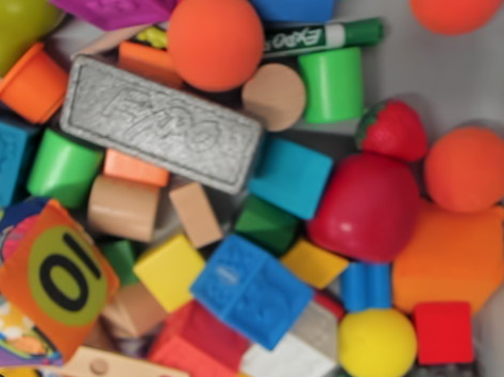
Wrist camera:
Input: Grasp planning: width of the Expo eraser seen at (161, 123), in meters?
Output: I'd estimate 0.049 meters.
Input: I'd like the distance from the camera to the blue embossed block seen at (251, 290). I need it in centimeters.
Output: Roughly 35.4 centimeters from the viewpoint.
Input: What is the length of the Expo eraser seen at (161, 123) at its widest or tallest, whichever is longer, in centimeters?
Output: I make the Expo eraser seen at (161, 123) about 12.8 centimeters.
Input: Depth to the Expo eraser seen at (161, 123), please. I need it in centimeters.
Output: Estimated at 34.5 centimeters.
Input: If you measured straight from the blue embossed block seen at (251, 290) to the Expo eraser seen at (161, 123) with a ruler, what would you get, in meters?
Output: Best guess: 0.122 meters.
